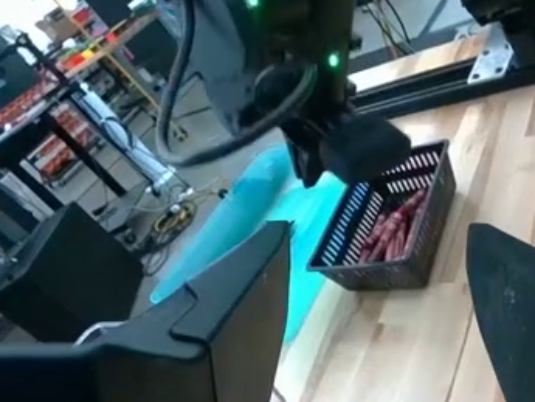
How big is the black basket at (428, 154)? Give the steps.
Actual size ≈ 16.3 cm
Edge pixels: (359, 289), (434, 143)
Size in the image = √((434 − 359)² + (289 − 143)²) = 164 px
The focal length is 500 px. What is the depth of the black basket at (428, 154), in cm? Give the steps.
Distance from the camera = focal length × actual size / size in the image = 500 × 16.3 / 164 = 49.7 cm
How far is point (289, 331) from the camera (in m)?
0.481
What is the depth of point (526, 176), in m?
0.474
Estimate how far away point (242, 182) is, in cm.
69.4
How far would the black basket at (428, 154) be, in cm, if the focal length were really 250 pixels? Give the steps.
Distance from the camera = focal length × actual size / size in the image = 250 × 16.3 / 164 = 24.8 cm
